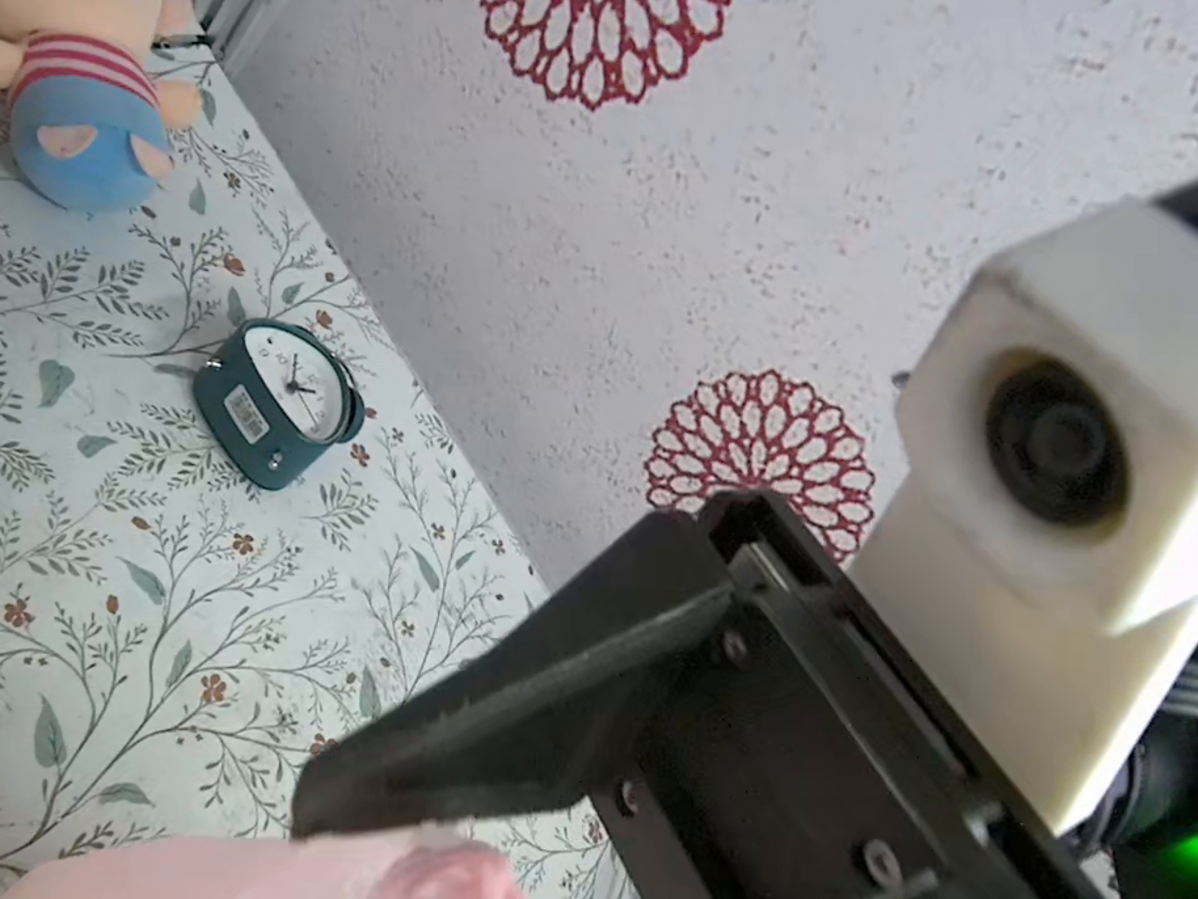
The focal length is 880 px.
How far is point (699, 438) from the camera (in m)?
0.66
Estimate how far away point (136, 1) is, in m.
0.51
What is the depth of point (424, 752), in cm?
13.6
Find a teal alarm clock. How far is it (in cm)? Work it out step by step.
Position in the image: (275, 393)
Endpoints: (218, 439), (332, 354)
Apparent span = √((332 − 218)² + (439 − 354)²) = 142 px
True span ≈ 8.7 cm
Distance from the camera = focal length × true span ÷ apparent span = 880 × 8.7 ÷ 142 = 53.9 cm
